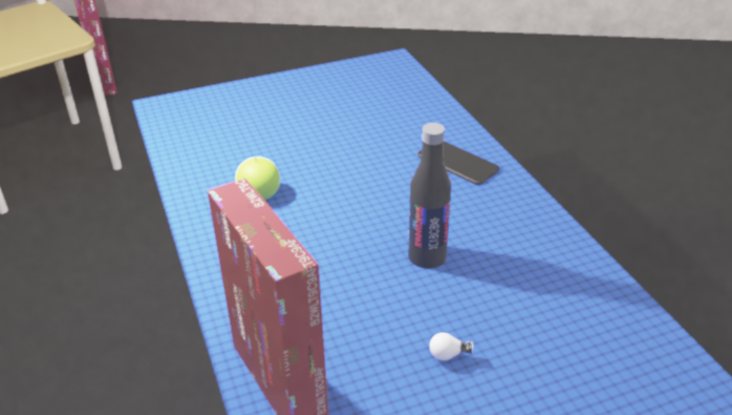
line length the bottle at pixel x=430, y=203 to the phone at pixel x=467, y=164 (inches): 12.1
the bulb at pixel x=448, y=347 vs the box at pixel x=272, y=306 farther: bulb
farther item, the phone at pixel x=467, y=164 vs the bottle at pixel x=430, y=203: phone
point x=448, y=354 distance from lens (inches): 39.5
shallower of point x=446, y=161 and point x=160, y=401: point x=446, y=161
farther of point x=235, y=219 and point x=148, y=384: point x=148, y=384
